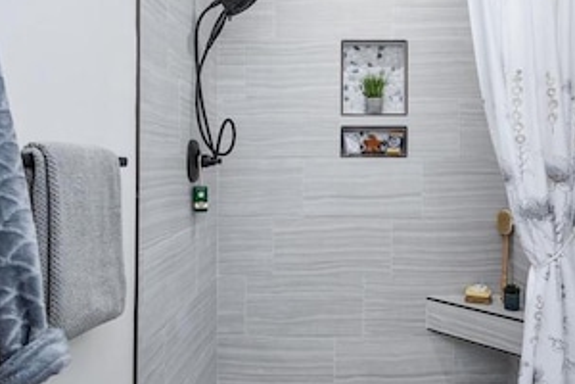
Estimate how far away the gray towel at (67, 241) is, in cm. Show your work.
Edge pixels: (41, 143), (72, 340)
Real size ≈ 39.3 cm
Size in the image = sqrt((72 - 41)^2 + (340 - 143)^2) = 199 px
Focal length ≈ 530 px
Distance = focal length * real size / size in the image = 530 * 39.3 / 199 = 104.7 cm
